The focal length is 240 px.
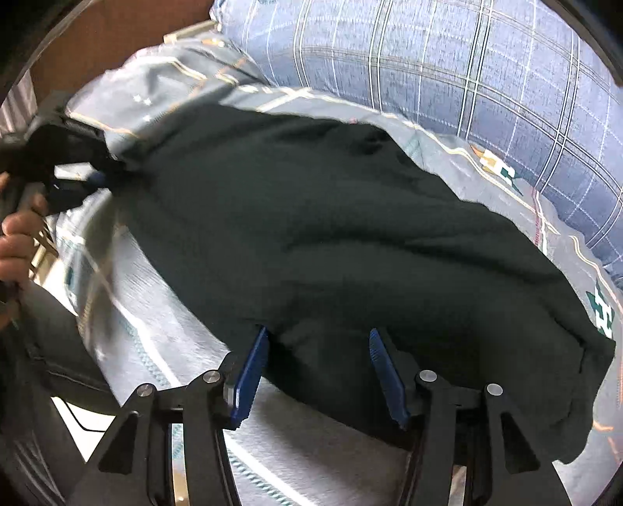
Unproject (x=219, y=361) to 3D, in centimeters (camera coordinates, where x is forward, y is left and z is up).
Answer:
(12.3, 5.6, -5.4)

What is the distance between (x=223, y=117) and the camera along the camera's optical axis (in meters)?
0.20

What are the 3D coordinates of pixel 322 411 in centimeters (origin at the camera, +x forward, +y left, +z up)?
(10.8, -0.3, -7.4)

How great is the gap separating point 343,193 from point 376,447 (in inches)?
5.96

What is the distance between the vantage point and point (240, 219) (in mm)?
149

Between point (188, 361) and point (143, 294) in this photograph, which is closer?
point (188, 361)

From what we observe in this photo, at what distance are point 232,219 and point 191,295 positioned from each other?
5.7cm

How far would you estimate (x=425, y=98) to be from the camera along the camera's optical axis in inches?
10.84

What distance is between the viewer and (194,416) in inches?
2.10

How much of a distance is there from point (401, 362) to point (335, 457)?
68 millimetres

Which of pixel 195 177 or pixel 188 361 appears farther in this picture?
pixel 195 177

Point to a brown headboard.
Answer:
(116, 35)

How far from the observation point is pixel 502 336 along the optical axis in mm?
106

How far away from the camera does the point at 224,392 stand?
0.224 feet

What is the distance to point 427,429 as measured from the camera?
0.162 feet

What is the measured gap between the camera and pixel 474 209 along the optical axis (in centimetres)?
13.8

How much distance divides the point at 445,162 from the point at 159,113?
0.45m

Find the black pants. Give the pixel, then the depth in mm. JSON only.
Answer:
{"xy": [343, 241], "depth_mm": 138}

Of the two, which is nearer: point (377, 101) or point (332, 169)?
point (332, 169)
